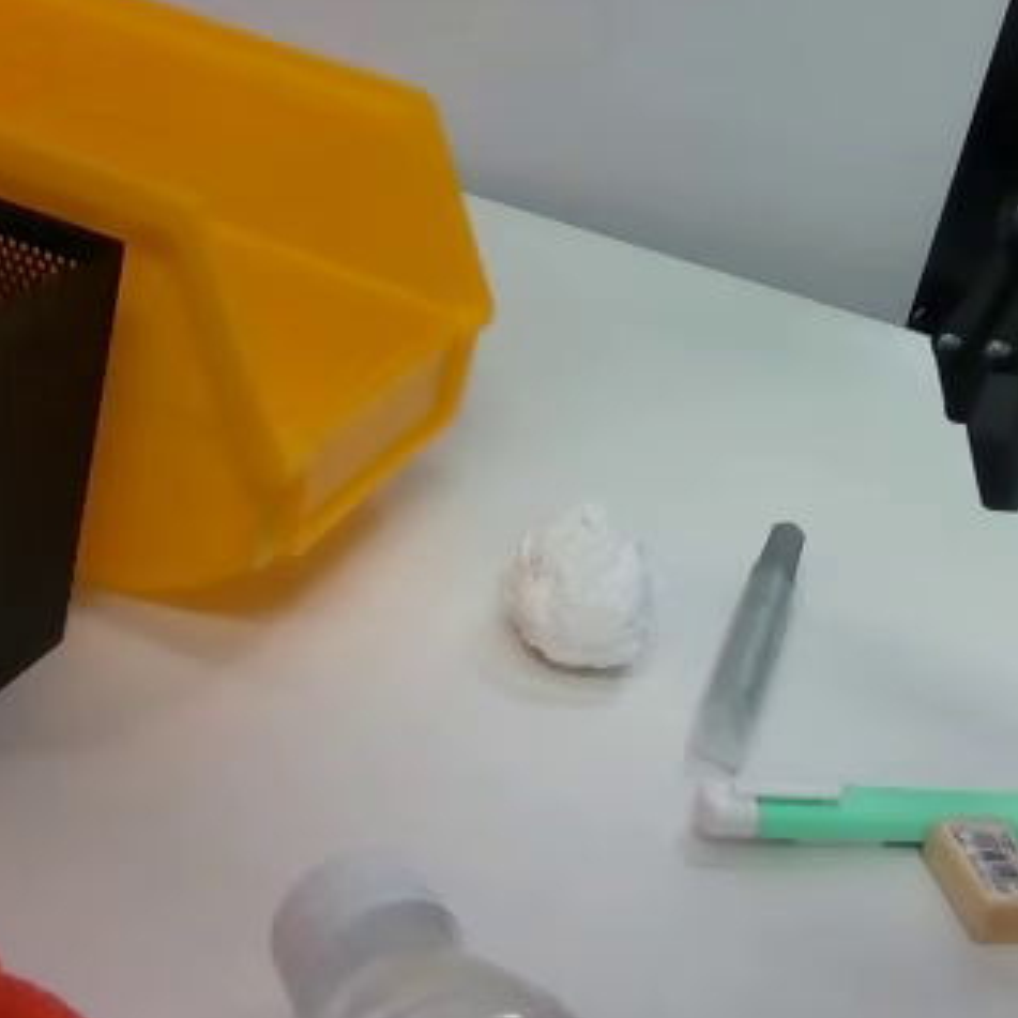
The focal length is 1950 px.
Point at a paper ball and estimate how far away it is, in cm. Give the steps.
Location: (582, 592)
Edge pixels: (578, 509), (578, 672)
Size in pixels = 672 - 509 = 163 px
True size ≈ 4.5 cm
Distance from the camera = focal length · true size / size in pixels = 1950 · 4.5 / 163 = 53.8 cm
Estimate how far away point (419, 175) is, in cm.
58.0
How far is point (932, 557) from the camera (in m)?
0.651
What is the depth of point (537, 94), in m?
0.884
